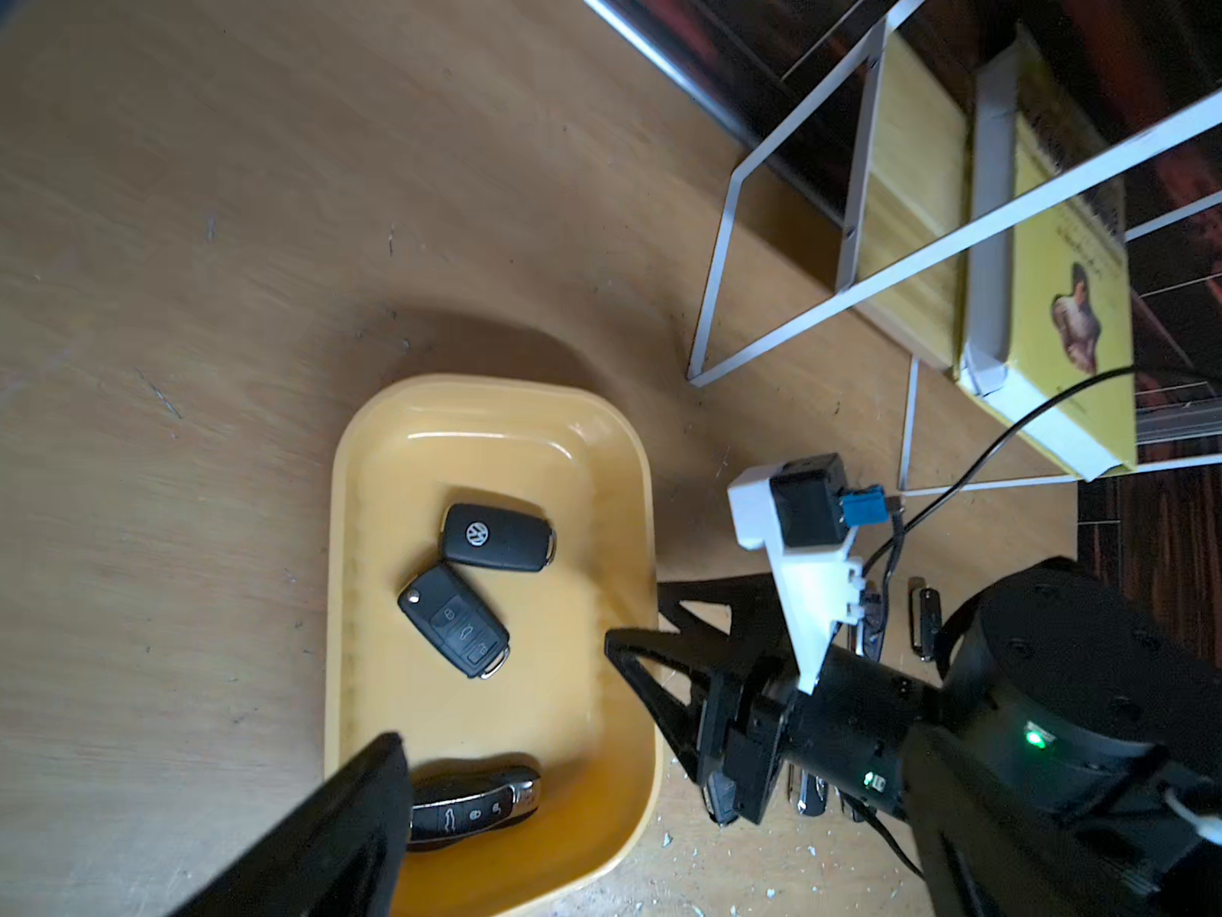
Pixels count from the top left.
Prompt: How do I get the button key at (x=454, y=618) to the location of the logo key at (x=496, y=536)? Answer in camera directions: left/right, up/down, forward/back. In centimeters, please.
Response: right: 1.9, up: 4.2 and forward: 1.6

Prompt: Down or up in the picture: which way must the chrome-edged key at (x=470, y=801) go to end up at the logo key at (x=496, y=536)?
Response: up

